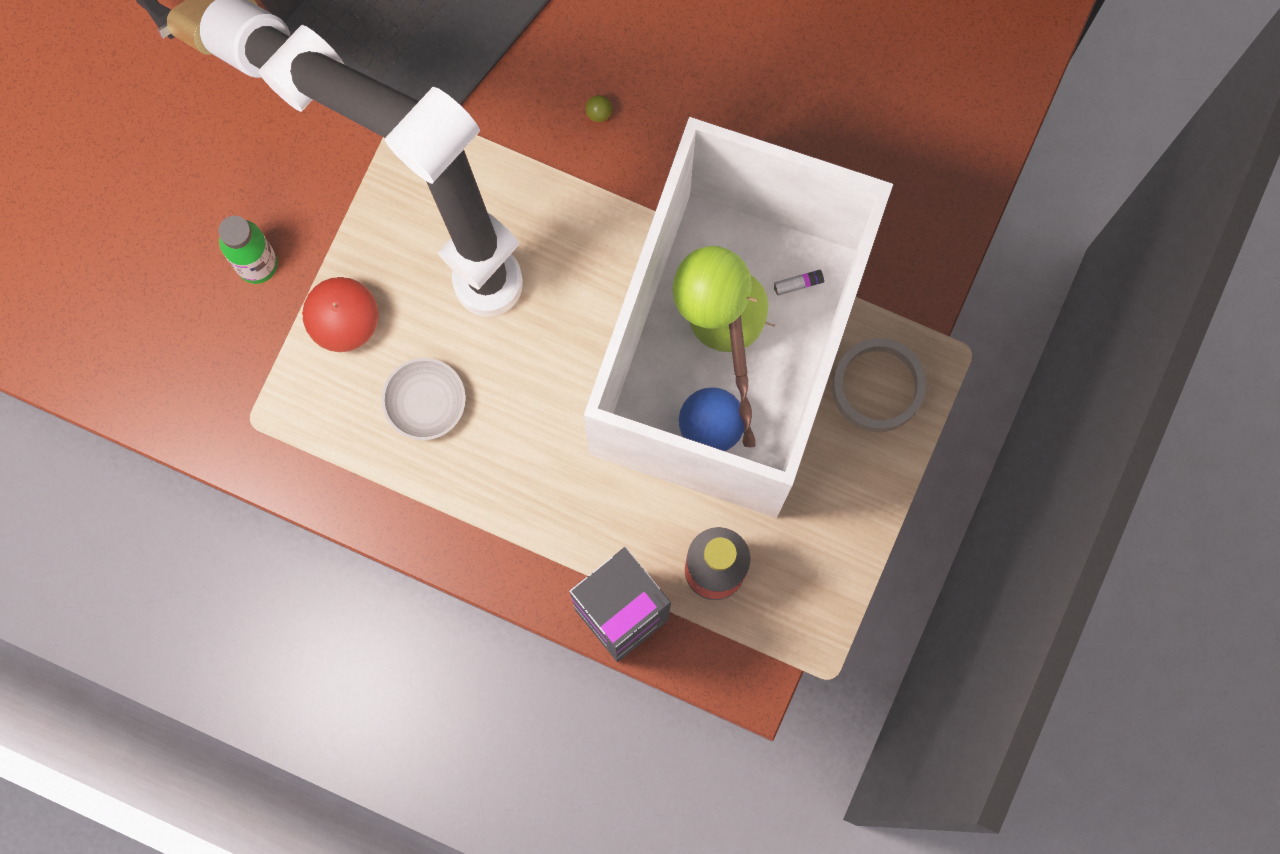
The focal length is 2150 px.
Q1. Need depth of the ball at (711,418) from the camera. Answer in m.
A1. 2.11

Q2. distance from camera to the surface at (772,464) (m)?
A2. 2.17

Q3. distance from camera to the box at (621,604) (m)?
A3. 1.95

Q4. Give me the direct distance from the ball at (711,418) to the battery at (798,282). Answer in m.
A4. 0.18

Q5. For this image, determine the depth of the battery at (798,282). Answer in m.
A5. 2.19

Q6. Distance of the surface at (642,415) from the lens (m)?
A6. 2.18

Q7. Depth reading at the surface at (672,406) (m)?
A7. 2.18

